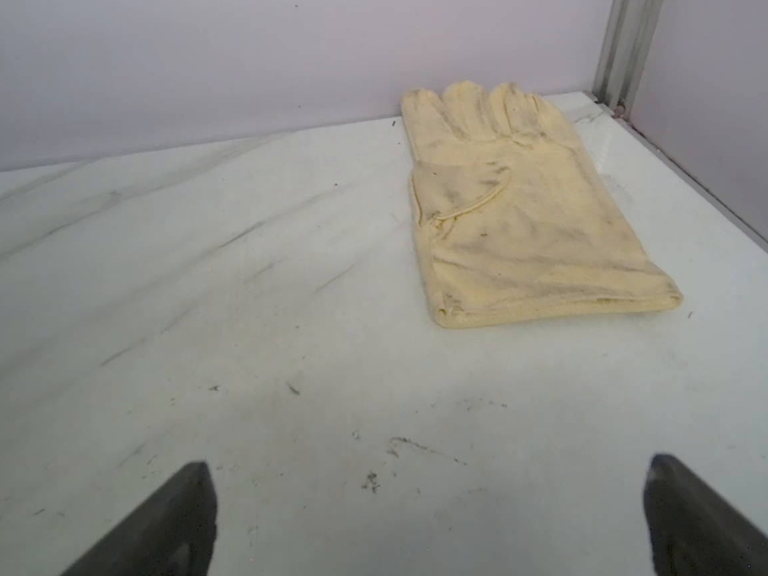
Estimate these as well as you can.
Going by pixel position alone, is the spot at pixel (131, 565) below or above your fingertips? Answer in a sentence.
The spot at pixel (131, 565) appears below the fingertips in the picture.
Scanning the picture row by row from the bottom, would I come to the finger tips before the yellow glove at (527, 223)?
Yes.
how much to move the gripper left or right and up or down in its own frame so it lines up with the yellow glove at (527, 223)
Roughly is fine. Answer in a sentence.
Go 6 centimeters to the right and 4 centimeters down.
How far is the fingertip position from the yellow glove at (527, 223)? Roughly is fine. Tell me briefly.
About 20 centimeters from the yellow glove at (527, 223).
